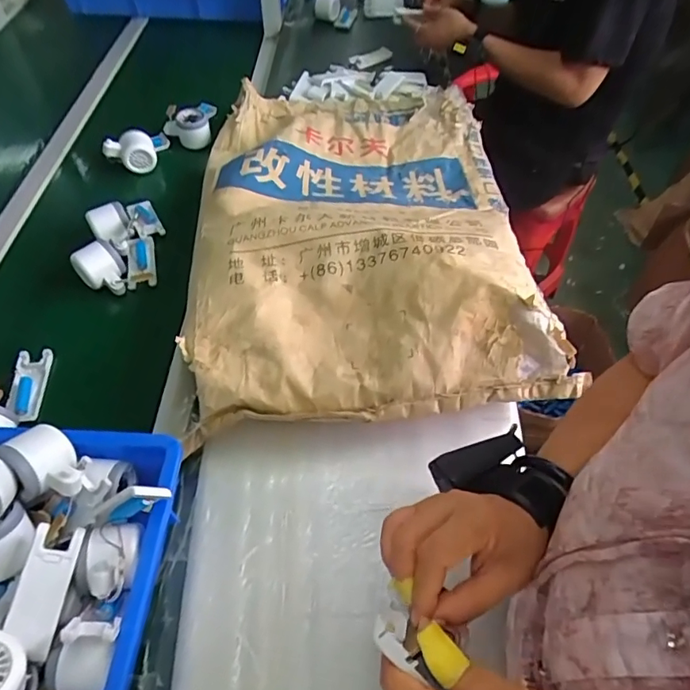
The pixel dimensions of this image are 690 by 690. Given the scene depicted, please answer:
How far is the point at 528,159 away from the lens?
1.108m

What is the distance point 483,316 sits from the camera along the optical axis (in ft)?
1.888

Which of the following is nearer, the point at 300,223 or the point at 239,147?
the point at 300,223

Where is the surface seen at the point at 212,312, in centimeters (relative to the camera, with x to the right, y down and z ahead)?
(-15.9, -3.9, 59.9)

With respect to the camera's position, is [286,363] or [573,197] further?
[573,197]

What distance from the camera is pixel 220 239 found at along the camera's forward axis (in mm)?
669

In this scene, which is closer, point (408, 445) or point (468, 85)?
point (408, 445)

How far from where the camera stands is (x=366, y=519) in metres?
0.545

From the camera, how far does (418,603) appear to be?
1.012 feet

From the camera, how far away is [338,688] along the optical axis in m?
0.457

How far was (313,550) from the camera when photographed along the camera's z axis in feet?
1.737

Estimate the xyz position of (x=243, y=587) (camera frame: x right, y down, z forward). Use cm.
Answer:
(-10.1, 24.1, 49.9)

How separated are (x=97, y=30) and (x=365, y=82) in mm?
749

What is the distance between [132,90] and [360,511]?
37.45 inches

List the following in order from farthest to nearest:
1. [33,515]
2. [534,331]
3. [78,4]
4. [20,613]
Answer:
[78,4], [534,331], [33,515], [20,613]

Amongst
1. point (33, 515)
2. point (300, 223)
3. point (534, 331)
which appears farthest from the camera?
point (300, 223)

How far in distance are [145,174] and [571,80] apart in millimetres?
849

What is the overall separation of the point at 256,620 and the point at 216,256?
0.418m

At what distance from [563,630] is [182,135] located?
93.4 centimetres

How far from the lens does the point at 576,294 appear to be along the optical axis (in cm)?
168.7

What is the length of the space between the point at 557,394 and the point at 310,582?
1.116 ft

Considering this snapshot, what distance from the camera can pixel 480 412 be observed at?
0.581 m

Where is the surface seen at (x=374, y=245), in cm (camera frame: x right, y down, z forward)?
(3.7, -12.5, 63.0)
